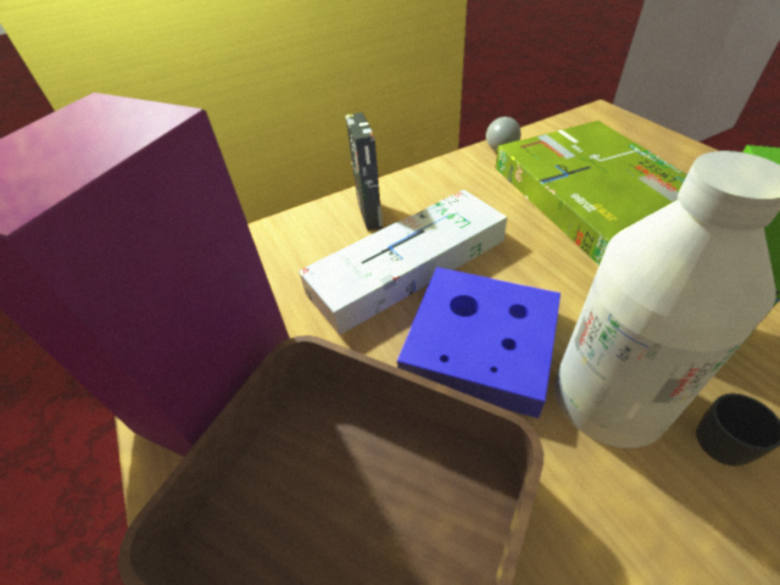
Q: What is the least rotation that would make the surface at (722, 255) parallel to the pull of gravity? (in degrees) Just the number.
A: 32
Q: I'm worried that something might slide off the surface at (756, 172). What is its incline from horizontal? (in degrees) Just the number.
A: 0
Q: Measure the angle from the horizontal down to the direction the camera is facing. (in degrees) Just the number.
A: 46
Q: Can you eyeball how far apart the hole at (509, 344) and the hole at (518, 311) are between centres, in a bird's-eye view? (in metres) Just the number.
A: 0.028
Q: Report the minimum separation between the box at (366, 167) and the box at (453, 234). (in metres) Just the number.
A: 0.027
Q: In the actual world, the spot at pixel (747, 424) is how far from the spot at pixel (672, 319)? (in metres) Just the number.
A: 0.123
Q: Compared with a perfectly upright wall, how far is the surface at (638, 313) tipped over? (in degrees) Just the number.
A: 0
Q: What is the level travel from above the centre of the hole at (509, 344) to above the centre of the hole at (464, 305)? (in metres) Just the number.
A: 0.040
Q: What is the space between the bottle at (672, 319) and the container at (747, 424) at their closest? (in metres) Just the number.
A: 0.011
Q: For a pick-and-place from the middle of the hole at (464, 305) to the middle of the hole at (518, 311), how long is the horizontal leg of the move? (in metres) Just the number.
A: 0.035
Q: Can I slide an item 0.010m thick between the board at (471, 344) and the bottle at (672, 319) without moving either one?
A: nope
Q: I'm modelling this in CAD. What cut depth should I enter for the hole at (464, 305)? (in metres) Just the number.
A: 0.013
